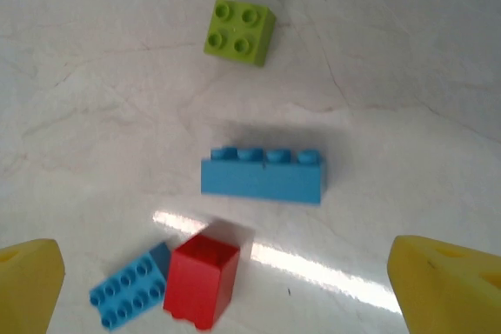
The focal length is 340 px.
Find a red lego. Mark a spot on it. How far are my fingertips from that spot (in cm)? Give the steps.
Where the fingertips would meet: pixel (224, 255), depth ~ 9.3 cm
Red lego: pixel (203, 263), depth ~ 18.9 cm
Forward = object depth - fingertip depth = 18.9 - 9.3 = 9.6 cm
Right of the fingertips ~ -1.0 cm
Down from the fingertips ~ 4.1 cm
Distance = sqrt(forward**2 + right**2 + down**2) = sqrt(9.6**2 + (-1.0)**2 + 4.1**2) = 10.5 cm
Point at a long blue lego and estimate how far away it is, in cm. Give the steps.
Position in the image: (134, 290)
Opposite edges: (123, 269), (149, 308)
Apparent size = sqrt((149 - 123)**2 + (308 - 269)**2) = 47 px
True size ~ 3.0 cm
Distance = focal length * true size / apparent size = 340 * 3.0 / 47 = 21.7 cm
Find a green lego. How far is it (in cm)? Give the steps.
Position in the image: (241, 27)
Opposite edges: (210, 24), (269, 38)
Apparent size = sqrt((269 - 210)**2 + (38 - 24)**2) = 61 px
True size ~ 3.5 cm
Distance = focal length * true size / apparent size = 340 * 3.5 / 61 = 19.5 cm
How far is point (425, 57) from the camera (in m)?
0.171
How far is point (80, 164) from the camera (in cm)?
26.2
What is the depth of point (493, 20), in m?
0.160
